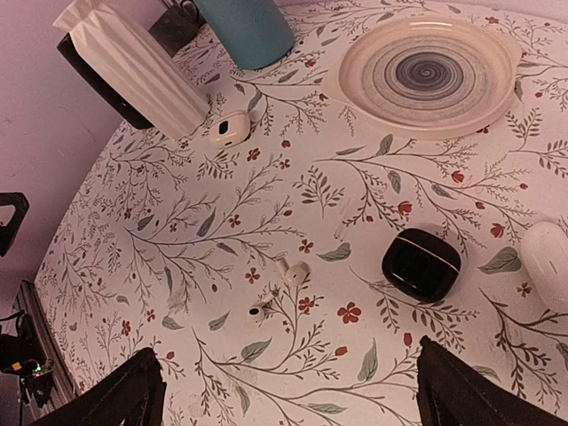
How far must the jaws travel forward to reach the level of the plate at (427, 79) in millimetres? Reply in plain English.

The plate at (427, 79) is 229 mm ahead.

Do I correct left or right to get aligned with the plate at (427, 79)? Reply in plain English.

Right, I think.

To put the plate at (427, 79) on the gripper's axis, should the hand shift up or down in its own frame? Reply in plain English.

Go up.

